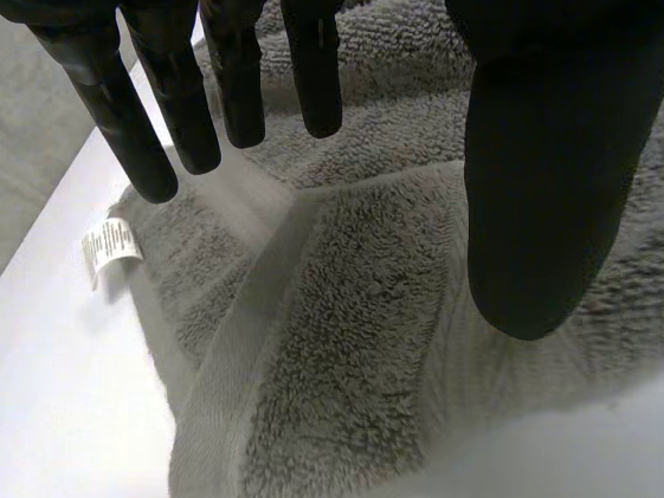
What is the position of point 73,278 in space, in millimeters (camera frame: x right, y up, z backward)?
(-231, -26, -406)

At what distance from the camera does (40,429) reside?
31.7cm

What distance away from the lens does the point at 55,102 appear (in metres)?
0.551

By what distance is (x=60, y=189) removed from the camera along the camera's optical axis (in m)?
0.533

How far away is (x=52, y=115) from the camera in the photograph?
0.548 meters

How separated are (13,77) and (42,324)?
0.309 meters

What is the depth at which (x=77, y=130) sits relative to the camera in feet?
1.867

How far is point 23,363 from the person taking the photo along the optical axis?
37.6 centimetres

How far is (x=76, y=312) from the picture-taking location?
14.75 inches

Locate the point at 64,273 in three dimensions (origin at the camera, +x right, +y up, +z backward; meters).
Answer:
(-0.247, -0.023, -0.419)

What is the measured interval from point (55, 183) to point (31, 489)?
0.372 metres

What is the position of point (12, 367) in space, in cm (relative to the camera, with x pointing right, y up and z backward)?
(-27.2, -10.1, -38.1)

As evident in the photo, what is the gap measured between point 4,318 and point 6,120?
23.0 centimetres

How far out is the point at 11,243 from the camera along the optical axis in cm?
50.5

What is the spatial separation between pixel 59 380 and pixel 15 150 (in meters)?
0.315

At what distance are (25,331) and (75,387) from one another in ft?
0.393

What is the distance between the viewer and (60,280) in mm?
416
